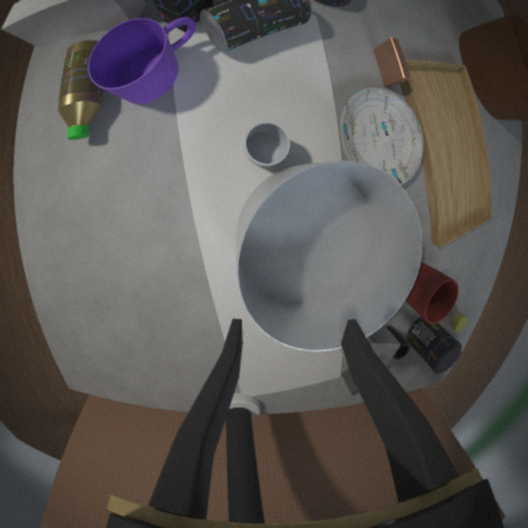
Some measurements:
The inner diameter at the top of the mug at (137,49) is 8.9cm.
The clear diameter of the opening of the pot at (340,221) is 19.7cm.
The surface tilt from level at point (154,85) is 88°.
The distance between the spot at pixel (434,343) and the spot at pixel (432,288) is 16.1cm.
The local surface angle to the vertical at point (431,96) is 90°.
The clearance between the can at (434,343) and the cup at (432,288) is 8.6cm.
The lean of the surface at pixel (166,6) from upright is 0°.
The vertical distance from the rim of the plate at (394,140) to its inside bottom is 1.5cm.
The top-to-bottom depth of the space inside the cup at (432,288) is 9.5cm.
